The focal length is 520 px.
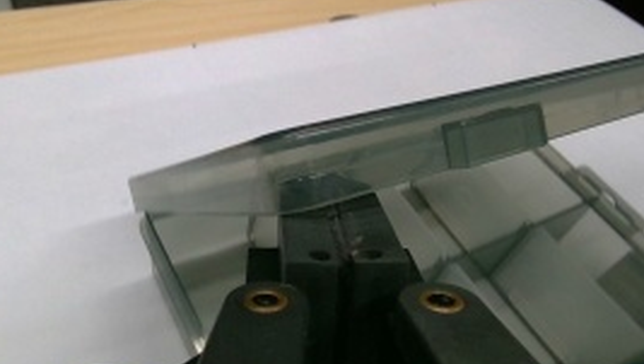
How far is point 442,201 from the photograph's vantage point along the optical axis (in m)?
0.26

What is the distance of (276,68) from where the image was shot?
0.34 meters

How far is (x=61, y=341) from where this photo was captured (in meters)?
0.19

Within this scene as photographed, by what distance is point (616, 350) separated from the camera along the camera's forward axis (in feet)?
0.67

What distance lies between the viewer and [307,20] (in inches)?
16.78

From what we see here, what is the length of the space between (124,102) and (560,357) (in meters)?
0.25

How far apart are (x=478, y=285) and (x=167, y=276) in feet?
0.48

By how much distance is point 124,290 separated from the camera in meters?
0.21

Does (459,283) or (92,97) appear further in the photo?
(92,97)

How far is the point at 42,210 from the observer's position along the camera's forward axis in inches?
8.90

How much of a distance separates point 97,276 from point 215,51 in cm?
17.7

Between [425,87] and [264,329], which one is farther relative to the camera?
[425,87]

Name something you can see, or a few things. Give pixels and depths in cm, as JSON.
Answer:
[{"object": "translucent lid", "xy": [404, 143], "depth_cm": 9.0}]

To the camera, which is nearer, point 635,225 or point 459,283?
point 459,283

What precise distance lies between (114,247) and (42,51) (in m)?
0.18

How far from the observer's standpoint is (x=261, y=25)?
0.41 m

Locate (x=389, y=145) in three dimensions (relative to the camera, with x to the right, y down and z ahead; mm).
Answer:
(11, -6, 89)

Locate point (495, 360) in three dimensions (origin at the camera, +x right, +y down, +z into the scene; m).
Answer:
(0.021, 0.022, 0.063)
